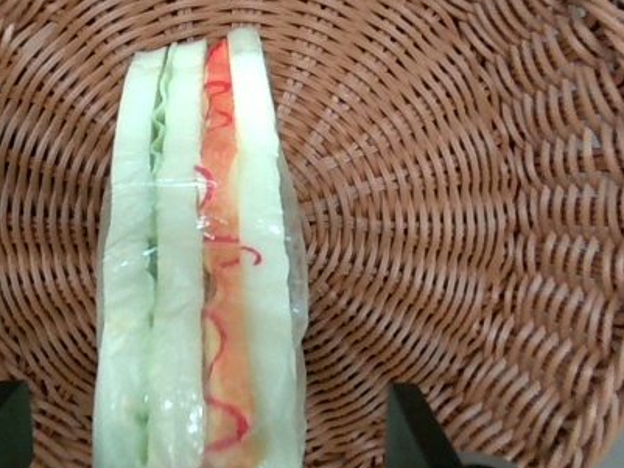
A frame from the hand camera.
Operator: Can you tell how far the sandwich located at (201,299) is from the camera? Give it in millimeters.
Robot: 150 millimeters
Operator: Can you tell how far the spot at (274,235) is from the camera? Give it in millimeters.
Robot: 161 millimeters
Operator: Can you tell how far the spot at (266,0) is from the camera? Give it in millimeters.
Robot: 219 millimeters
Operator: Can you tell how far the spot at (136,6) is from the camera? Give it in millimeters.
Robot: 213 millimeters
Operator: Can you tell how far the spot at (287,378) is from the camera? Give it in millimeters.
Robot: 146 millimeters
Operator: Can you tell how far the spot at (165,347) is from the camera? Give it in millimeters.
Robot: 143 millimeters
